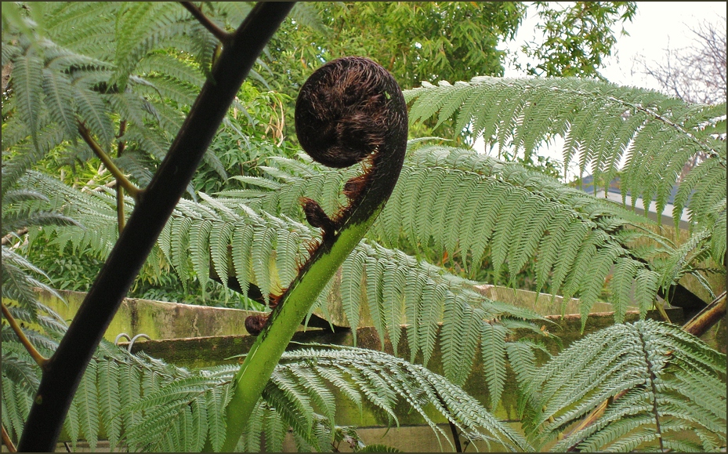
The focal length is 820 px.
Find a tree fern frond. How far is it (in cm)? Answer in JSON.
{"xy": [487, 219], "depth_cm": 146.1}
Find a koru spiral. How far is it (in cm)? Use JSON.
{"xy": [347, 139], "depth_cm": 99.2}
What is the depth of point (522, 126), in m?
1.54
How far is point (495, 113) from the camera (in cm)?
154.9
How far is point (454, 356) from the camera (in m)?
1.32
